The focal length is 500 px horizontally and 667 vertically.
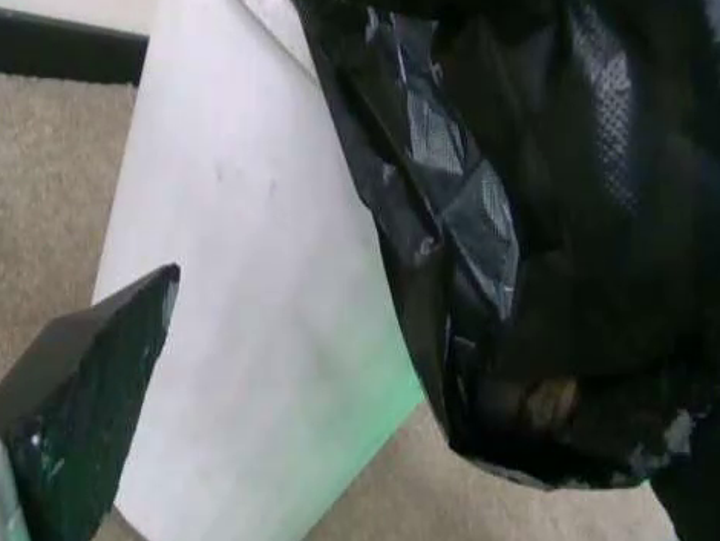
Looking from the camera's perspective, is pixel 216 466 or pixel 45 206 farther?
pixel 45 206

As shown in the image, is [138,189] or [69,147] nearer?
[138,189]

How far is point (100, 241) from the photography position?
0.442m

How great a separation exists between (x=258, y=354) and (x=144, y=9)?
0.487 m

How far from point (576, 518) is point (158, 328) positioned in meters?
0.657

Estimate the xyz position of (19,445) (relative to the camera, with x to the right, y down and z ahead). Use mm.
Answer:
(-50, 19, 68)

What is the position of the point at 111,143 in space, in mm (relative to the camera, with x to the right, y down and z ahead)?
(-274, -105, 530)

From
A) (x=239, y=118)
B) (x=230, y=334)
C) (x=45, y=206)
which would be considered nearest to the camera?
(x=239, y=118)

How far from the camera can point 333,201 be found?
7.70 inches

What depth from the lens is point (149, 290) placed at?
111 millimetres

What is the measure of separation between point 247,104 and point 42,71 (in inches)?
18.06

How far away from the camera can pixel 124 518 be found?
0.314 meters

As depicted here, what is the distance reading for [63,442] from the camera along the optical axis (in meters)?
0.076

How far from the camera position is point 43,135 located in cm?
47.6

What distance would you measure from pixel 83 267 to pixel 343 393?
0.287 m

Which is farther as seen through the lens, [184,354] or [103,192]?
[103,192]

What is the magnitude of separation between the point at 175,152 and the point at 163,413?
0.110 metres

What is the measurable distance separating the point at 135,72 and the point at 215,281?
1.592 ft

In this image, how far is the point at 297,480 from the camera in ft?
0.945

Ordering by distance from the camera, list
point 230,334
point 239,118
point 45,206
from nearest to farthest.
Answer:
point 239,118, point 230,334, point 45,206

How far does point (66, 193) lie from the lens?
452 mm

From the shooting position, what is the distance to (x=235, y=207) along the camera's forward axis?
0.207m

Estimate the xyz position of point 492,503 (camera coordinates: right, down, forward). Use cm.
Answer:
(14.8, 19.6, 55.7)
